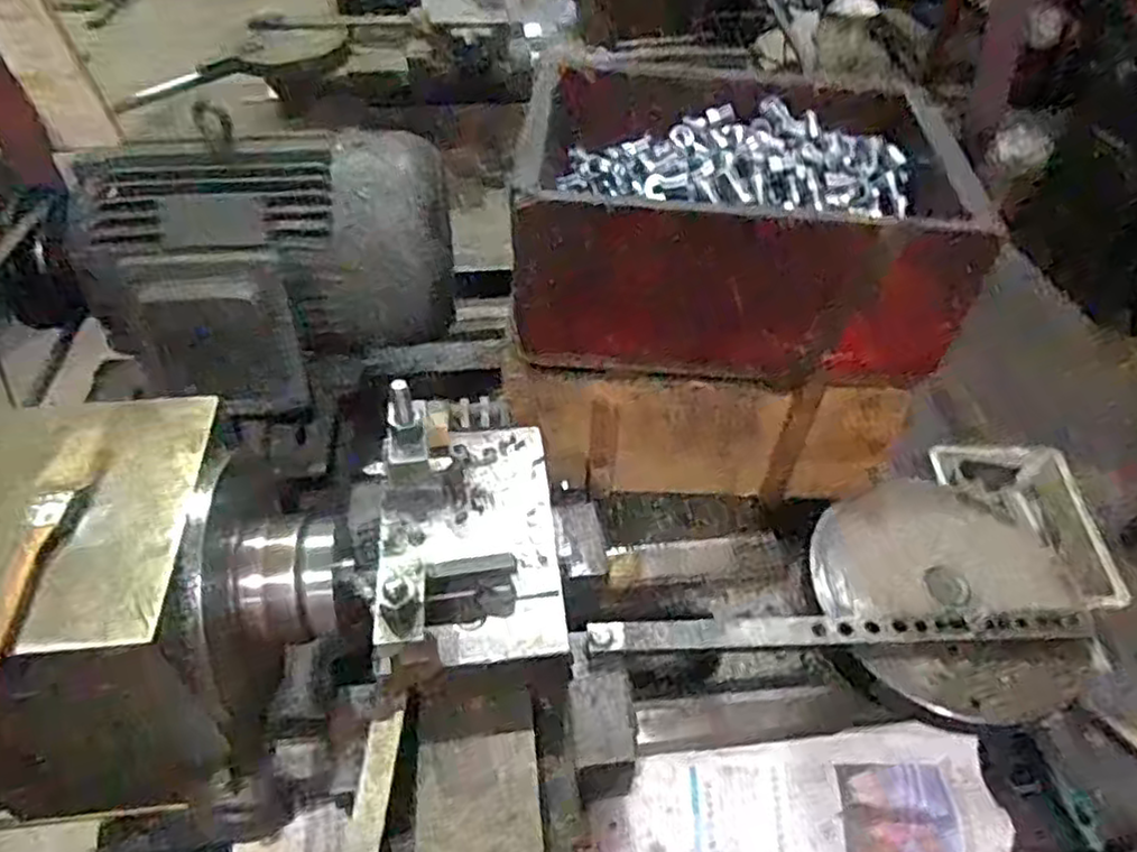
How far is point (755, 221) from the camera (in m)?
0.597
